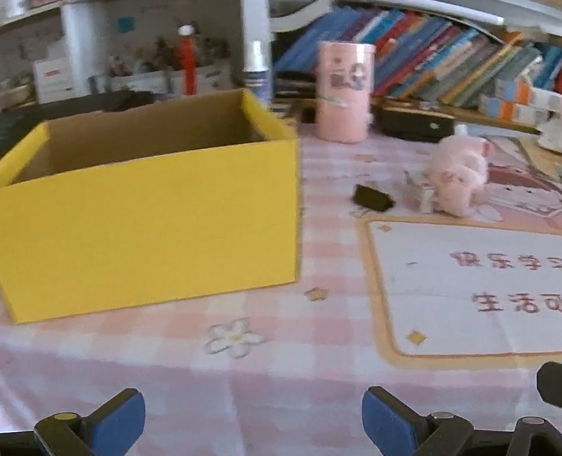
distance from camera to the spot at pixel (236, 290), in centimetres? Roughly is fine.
around 32 cm
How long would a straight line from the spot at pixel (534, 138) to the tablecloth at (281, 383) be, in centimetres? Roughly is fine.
around 74 cm
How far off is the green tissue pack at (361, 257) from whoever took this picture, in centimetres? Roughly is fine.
I'd need a view that shows the green tissue pack, and this one doesn't.
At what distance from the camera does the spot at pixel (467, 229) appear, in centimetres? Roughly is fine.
around 41 cm
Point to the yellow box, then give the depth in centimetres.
(141, 221), 27 cm
